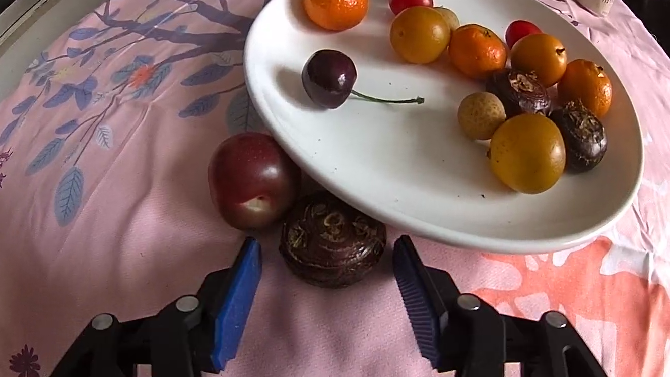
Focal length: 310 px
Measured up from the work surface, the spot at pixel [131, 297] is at 0.0 cm.
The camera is 12.4 cm above the work surface.
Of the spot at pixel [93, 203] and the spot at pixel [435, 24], the spot at pixel [435, 24] is higher.
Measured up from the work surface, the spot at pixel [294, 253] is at 1.7 cm.
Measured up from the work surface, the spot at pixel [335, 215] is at 1.9 cm.
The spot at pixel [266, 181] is 2.8 cm above the work surface.
